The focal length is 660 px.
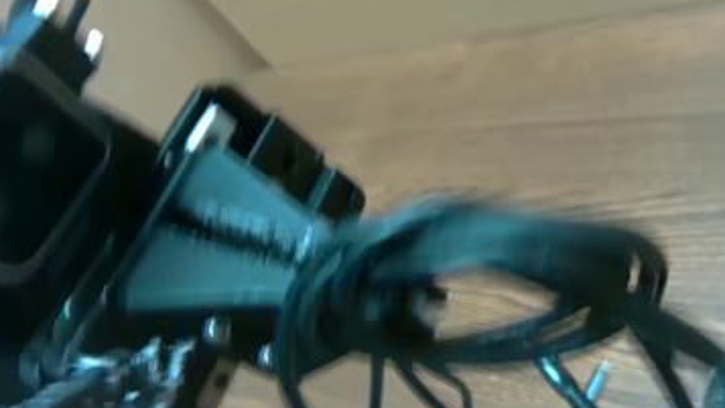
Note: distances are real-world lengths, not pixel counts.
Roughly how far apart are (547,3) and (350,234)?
74.4cm

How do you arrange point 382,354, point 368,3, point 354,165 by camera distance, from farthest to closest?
point 368,3, point 354,165, point 382,354

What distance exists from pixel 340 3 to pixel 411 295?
91.7cm

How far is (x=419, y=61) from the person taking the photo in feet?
3.167

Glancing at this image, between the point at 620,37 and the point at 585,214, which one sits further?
the point at 620,37

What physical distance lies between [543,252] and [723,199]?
0.520m

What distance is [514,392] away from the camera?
1.902 feet

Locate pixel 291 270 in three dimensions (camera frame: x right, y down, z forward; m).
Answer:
(-0.017, 0.016, 0.168)

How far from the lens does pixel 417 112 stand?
895 millimetres

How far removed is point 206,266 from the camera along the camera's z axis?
17.8 centimetres

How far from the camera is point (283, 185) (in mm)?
232

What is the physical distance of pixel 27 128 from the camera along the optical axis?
0.540 feet

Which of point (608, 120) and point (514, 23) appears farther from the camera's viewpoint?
point (514, 23)

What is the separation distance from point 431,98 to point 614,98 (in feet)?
0.889

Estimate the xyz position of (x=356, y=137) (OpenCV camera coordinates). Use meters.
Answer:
(-0.007, -0.097, 0.946)

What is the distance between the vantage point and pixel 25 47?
160 mm

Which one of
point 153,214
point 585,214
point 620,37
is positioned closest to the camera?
point 153,214

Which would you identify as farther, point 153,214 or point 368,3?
point 368,3

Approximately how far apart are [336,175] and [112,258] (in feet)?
0.256

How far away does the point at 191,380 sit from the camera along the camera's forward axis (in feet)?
0.712

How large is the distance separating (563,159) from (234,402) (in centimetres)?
45.8

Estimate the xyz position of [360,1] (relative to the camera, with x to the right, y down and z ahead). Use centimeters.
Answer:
(-0.2, -30.7, 98.0)

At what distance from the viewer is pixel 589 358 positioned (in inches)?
21.83
